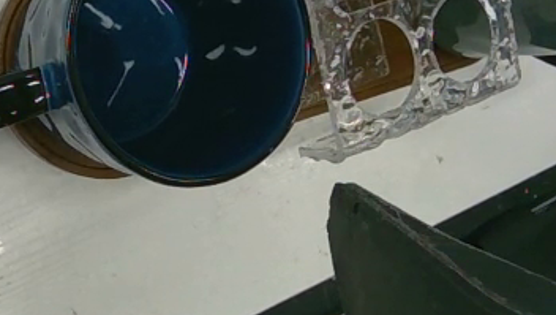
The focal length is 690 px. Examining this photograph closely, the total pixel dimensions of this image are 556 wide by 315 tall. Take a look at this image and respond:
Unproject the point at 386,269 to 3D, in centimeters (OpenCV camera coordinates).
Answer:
(1.7, 1.8, 11.9)

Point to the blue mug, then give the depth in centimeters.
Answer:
[187, 45], 28.2 centimeters

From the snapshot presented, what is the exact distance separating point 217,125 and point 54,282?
0.385ft

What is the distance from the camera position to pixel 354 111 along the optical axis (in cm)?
26.1

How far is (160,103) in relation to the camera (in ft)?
0.954

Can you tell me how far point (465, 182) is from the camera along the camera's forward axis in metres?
0.458

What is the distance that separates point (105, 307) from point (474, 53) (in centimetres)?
20.1

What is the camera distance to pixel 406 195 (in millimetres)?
430

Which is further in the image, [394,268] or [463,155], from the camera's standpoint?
[463,155]

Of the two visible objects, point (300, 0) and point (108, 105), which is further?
point (108, 105)

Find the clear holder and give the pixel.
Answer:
(409,68)

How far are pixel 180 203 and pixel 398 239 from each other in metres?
0.237

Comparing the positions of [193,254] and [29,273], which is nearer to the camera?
[29,273]

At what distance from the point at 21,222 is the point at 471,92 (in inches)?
7.93

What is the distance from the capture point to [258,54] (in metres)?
0.252

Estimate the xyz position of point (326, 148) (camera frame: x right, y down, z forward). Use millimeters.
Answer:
(17, -4, 270)

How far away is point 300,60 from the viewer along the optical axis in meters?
0.238

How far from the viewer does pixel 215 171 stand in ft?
0.737

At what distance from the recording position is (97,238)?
31.8cm
